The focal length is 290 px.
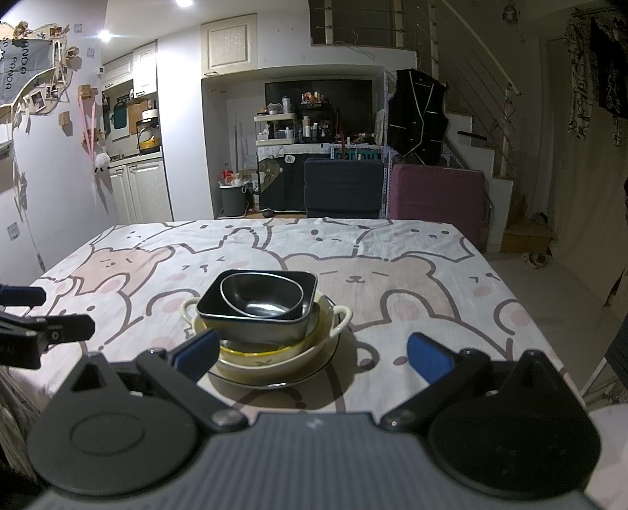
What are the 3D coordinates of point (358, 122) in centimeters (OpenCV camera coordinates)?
(40.0, -135.9, 244.3)

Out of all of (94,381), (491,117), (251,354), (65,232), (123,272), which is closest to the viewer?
(94,381)

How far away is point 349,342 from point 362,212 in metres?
1.172

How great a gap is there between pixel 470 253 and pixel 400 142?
1.725m

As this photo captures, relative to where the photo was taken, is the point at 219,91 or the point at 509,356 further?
the point at 219,91

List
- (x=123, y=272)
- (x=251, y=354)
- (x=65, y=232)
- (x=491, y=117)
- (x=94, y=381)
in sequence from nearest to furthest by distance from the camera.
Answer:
(x=94, y=381) < (x=251, y=354) < (x=123, y=272) < (x=65, y=232) < (x=491, y=117)

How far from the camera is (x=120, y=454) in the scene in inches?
1.49

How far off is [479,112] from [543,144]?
101.0cm

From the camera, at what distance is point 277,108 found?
2.213 metres

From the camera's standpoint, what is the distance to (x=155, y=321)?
45.7 centimetres

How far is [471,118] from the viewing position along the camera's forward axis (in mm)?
1897

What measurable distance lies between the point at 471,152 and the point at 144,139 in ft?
10.261

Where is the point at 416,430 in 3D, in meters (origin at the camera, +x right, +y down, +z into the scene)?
(0.022, 0.035, 0.054)

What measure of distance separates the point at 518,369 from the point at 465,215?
242.2 cm

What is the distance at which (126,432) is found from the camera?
0.145ft

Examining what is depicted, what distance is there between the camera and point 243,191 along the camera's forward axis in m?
2.533

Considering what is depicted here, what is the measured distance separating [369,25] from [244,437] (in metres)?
2.582

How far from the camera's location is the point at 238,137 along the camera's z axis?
2634mm

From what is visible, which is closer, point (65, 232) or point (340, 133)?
point (65, 232)

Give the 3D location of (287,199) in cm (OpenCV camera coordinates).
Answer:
(-24.4, -61.9, 252.3)

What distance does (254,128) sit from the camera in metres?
2.582

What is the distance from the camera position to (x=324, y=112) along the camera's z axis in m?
2.250

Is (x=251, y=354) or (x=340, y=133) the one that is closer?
(x=251, y=354)
